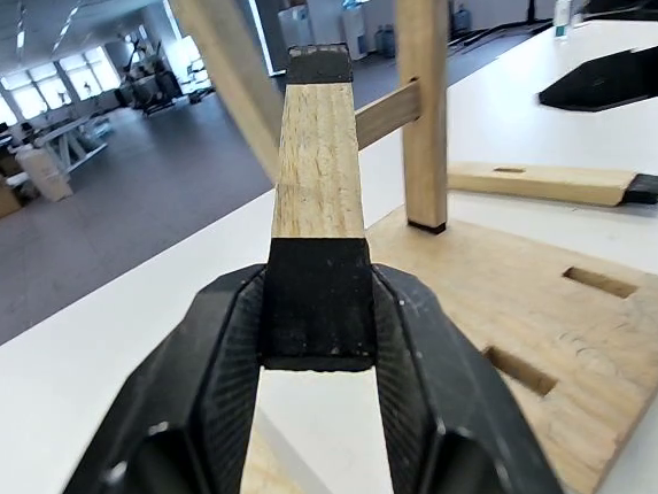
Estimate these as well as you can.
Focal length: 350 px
**Is the camera closer to the spot at pixel column 301, row 185 than to the spot at pixel column 535, row 305?**
Yes.

**Less than 4 cm between the lens and the spot at pixel column 373, row 305?**
No.

**Please compute the straight-line distance between the spot at pixel column 443, row 60 and the spot at pixel column 318, row 463.**
Looks like 28.1 cm.

**Quick one: depth of the spot at pixel column 424, row 170?**
29.0 cm from the camera.

**Which has the larger distance to the camera, the spot at pixel column 580, row 276 or the spot at pixel column 318, row 463?**
The spot at pixel column 580, row 276 is more distant.

**Along the viewing direction, how far away is the spot at pixel column 443, row 60?**
Somewhere near 25.7 cm.

**I want to know how far the spot at pixel column 424, row 170 is from the spot at pixel column 301, row 185.**
My estimate is 19.6 cm.

